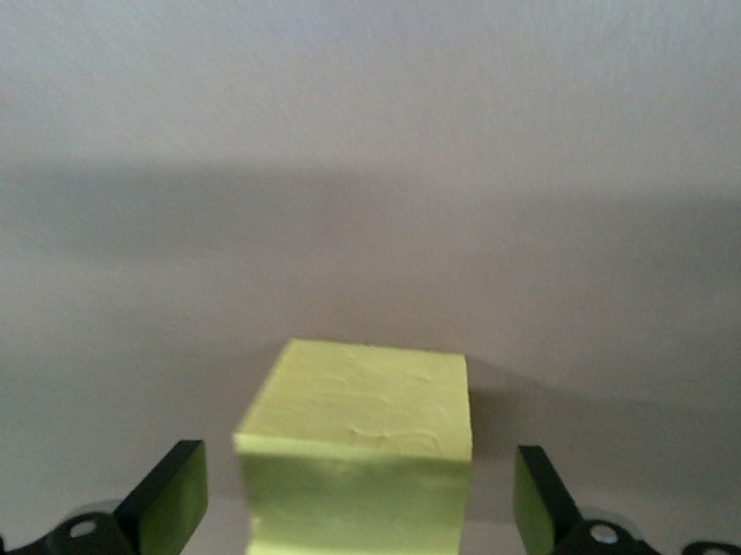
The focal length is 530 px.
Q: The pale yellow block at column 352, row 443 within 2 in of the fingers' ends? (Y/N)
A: Y.
